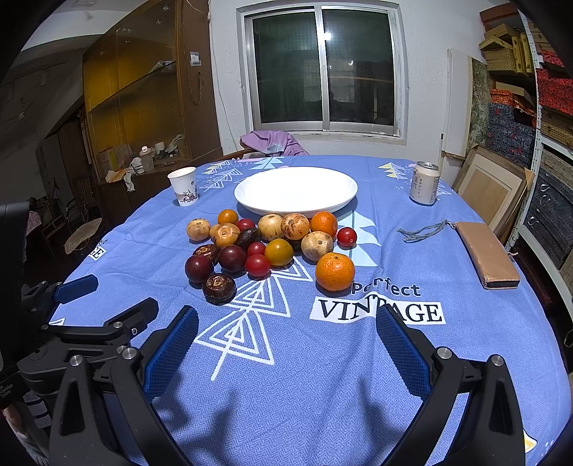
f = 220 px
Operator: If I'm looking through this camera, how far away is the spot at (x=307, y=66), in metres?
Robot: around 1.226 m
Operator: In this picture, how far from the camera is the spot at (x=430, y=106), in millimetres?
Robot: around 1065 mm
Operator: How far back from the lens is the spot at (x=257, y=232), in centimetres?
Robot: around 31.8 cm
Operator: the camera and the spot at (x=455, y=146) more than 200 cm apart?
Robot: no
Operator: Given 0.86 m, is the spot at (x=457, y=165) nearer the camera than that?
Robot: no
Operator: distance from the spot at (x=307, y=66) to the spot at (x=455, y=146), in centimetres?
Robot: around 123.0 cm
